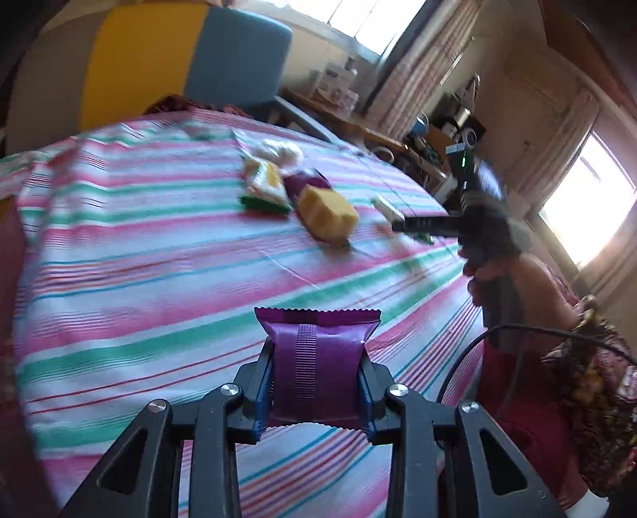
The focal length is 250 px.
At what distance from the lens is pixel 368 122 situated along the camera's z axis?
123.3 cm

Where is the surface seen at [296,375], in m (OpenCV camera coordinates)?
(-0.006, 0.037, 0.089)

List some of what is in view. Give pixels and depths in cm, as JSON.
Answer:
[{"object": "striped cloth", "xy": [139, 259], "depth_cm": 16.0}, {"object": "glossy purple packet", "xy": [319, 367], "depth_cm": 9.0}]

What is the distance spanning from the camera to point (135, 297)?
5.52 inches

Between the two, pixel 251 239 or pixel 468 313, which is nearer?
pixel 251 239

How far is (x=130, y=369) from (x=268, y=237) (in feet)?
0.573

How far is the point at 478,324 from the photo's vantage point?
31.2 cm

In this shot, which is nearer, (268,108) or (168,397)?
(168,397)

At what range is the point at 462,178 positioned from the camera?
0.657 ft

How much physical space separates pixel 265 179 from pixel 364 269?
0.516 ft

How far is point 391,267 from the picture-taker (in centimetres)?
30.2

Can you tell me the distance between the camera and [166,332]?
0.138 metres

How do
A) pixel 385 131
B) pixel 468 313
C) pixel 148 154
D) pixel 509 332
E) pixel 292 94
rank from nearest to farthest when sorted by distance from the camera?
pixel 509 332, pixel 148 154, pixel 468 313, pixel 292 94, pixel 385 131

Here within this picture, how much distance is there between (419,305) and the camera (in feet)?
0.904

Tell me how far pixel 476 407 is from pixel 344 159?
0.549 meters

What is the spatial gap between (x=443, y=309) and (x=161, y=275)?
0.320m

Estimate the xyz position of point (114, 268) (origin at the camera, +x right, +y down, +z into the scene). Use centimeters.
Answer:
(-15.2, -0.8, 14.3)

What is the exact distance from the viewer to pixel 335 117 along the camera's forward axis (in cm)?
82.0
